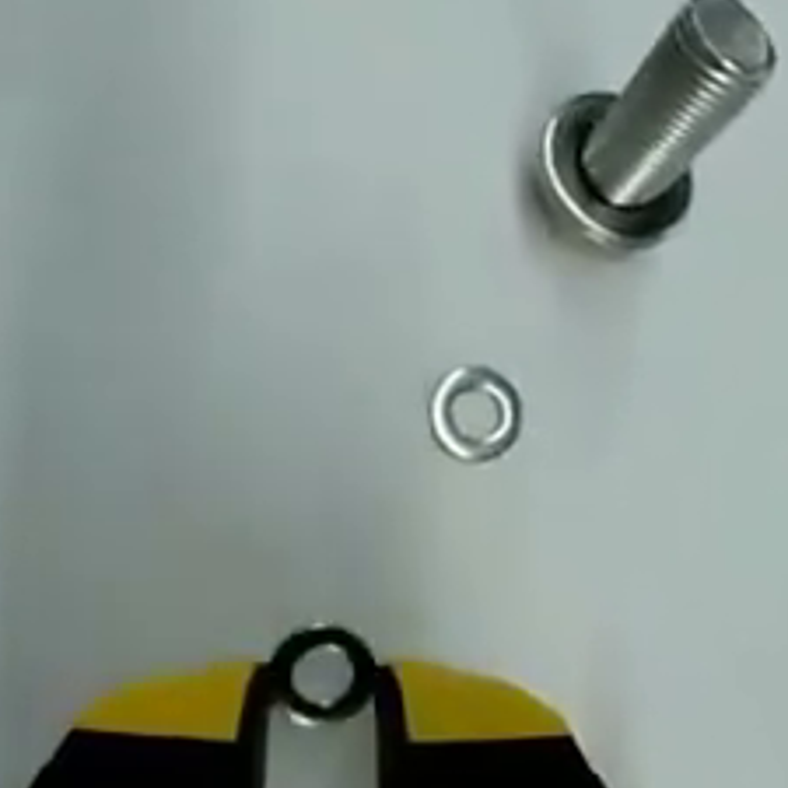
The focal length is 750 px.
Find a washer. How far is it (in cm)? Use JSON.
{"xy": [474, 415], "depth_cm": 14.8}
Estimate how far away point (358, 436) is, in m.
0.148
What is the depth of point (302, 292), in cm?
15.5
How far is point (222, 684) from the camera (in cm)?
9.5
